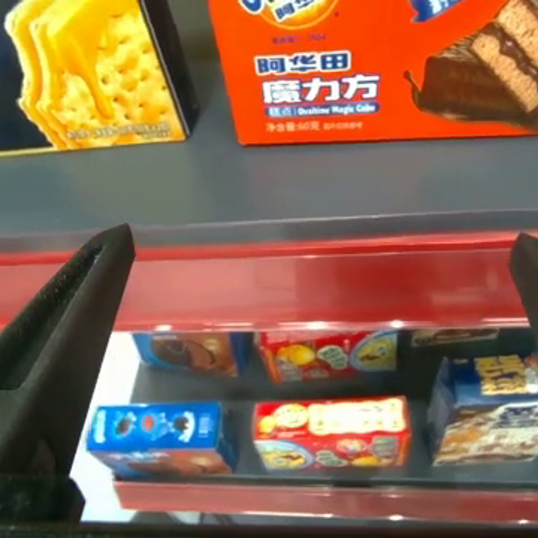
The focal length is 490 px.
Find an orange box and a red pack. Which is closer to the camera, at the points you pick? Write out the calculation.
Orange box: pixel (350, 69), depth ≈ 20.6 cm
Red pack: pixel (304, 353), depth ≈ 54.5 cm
Comparison: 20.6 < 54.5
Closer to the camera: orange box
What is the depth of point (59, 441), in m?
0.087
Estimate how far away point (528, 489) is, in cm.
48.5
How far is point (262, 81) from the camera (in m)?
0.211
